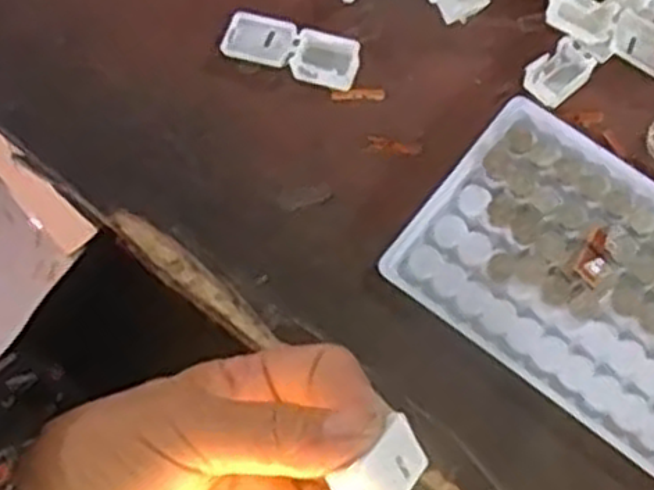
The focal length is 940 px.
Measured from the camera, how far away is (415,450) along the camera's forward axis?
10.80 inches

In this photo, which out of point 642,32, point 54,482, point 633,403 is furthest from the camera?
point 642,32

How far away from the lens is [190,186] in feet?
1.250

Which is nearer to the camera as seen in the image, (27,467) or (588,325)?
(27,467)

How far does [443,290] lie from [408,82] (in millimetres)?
92

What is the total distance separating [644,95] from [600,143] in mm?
30

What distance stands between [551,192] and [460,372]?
8.0 centimetres

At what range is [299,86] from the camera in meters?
0.393

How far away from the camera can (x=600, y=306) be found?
1.142ft

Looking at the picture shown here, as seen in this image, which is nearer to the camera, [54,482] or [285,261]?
[54,482]

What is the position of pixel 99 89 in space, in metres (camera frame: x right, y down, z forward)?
(-0.093, -0.065, 0.398)

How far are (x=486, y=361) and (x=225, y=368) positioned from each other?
0.097 meters

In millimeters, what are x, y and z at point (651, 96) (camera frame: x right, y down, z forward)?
(135, -61, 378)

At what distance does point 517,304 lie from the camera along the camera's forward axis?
351 mm

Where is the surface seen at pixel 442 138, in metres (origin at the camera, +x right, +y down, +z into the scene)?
(0.047, -0.043, 0.380)

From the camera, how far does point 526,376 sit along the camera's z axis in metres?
0.346

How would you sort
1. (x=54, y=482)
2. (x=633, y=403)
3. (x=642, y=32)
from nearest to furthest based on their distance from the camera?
1. (x=54, y=482)
2. (x=633, y=403)
3. (x=642, y=32)

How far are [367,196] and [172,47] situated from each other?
0.347 feet

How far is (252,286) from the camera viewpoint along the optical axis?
1.198ft

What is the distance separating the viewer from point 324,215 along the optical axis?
374 millimetres

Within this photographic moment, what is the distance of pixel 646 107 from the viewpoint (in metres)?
0.377

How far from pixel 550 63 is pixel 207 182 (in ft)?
0.484
